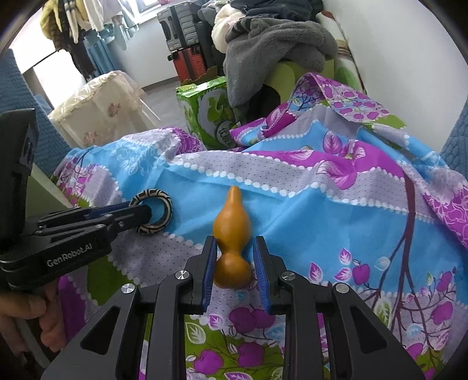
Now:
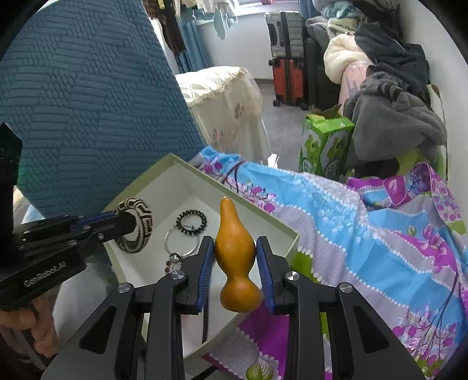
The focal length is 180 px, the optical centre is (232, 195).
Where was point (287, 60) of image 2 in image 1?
[185, 50]
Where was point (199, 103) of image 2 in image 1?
[67, 115]
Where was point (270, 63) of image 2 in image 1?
[169, 59]
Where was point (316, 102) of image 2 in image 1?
hidden
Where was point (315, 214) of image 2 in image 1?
[116, 166]
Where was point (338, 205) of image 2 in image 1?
[142, 148]
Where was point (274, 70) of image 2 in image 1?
[175, 63]
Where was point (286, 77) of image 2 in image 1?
[188, 66]
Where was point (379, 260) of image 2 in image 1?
[180, 191]
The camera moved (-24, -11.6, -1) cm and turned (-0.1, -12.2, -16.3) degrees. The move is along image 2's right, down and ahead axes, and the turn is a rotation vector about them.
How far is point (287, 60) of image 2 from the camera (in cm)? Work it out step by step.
In image 1: (185, 50)
Lens distortion: too large to triangulate
Depth by eye ≈ 101.9 cm
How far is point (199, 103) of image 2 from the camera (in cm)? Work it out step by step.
In image 1: (67, 115)
Lens distortion: too large to triangulate
Depth by eye ≈ 41.3 cm
